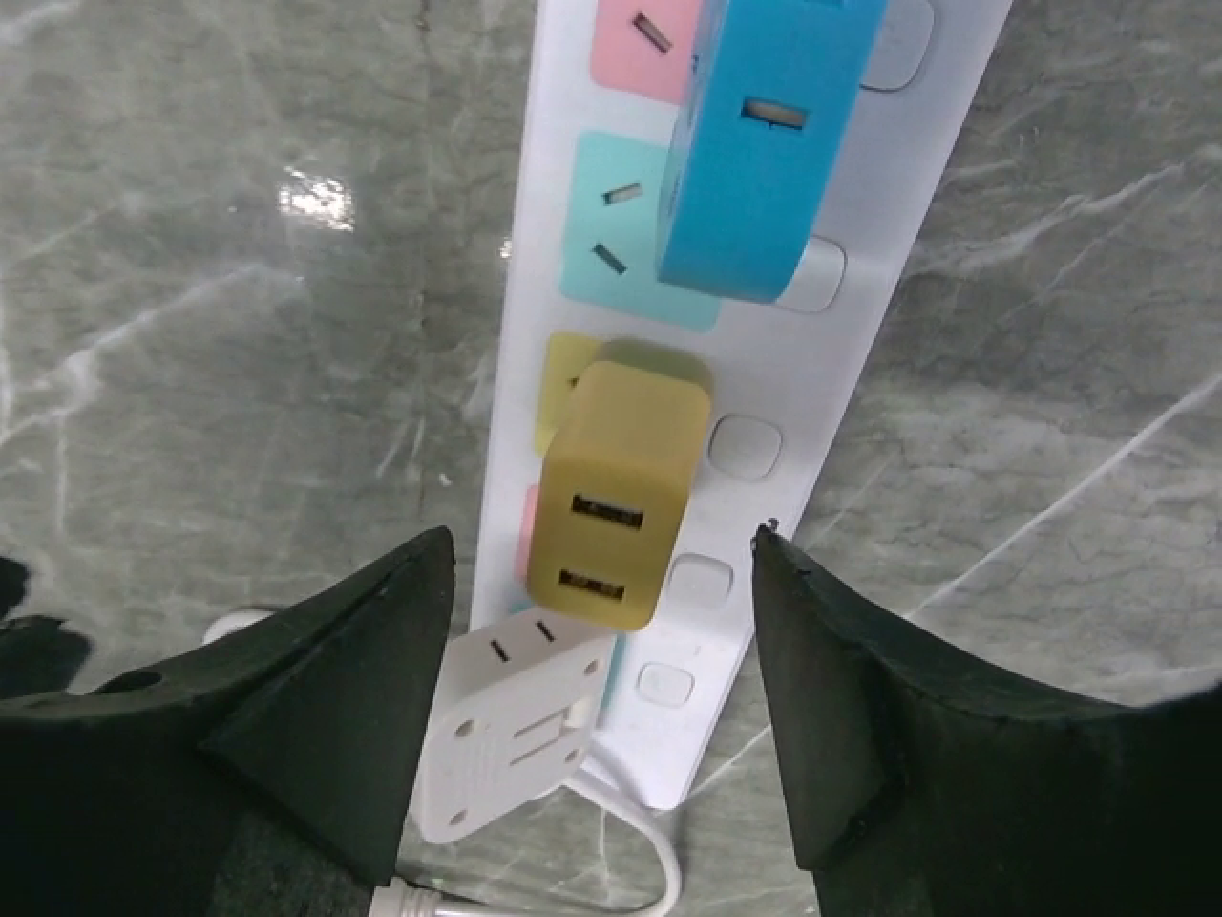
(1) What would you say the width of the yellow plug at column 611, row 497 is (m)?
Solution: 0.025 meters wide.
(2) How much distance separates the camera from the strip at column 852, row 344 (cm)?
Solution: It's roughly 15.3 centimeters from the lens.
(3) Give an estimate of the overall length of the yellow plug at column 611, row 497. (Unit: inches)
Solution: 2.0 inches.
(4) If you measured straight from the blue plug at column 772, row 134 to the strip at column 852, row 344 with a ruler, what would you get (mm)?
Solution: approx 78 millimeters
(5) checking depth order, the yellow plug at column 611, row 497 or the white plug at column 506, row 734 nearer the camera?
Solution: Pretty sure it's the yellow plug.
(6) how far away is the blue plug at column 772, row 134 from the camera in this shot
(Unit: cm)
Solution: The blue plug at column 772, row 134 sits about 8.2 centimeters away.
